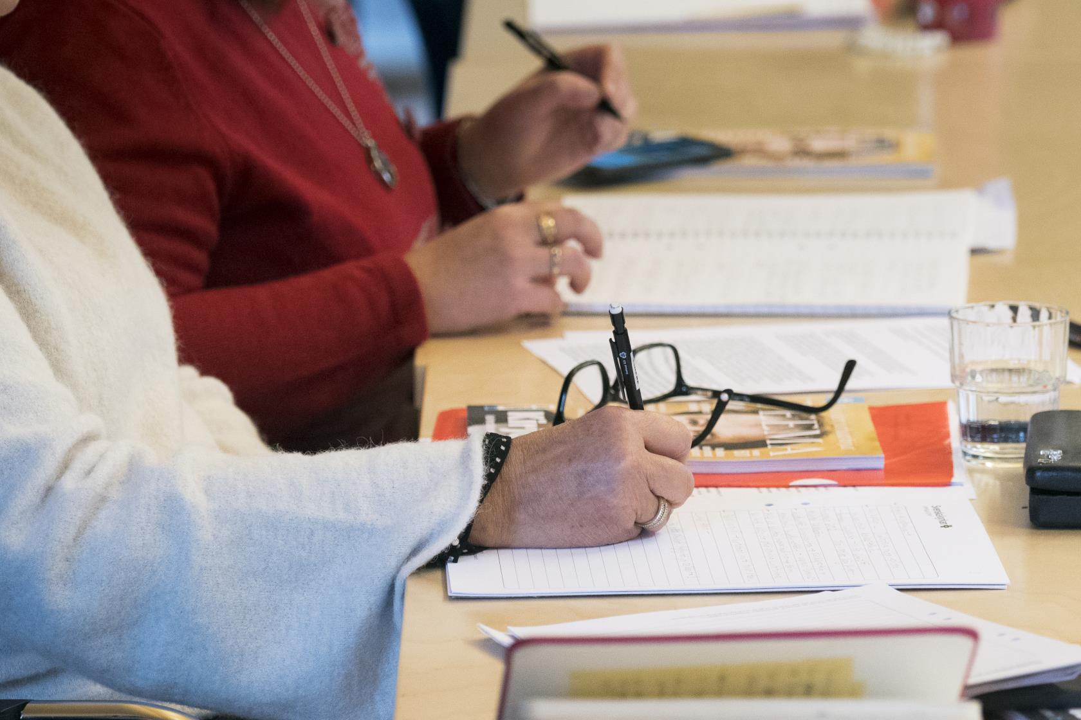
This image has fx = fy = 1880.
which nearer the printed document located at (762, 548) vs the eyeglasses: printed document
length (the orange folder) (cm): 28
length estimate for the eyeglasses (cm): 16
